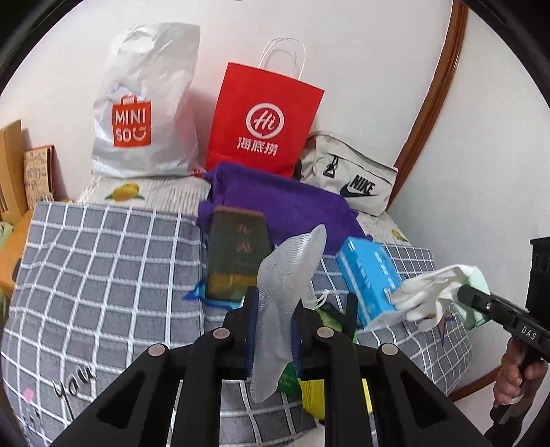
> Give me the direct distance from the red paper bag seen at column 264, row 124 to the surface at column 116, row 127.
12.5 in.
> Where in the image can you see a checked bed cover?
column 102, row 275
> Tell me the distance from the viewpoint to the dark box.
9.4 in.
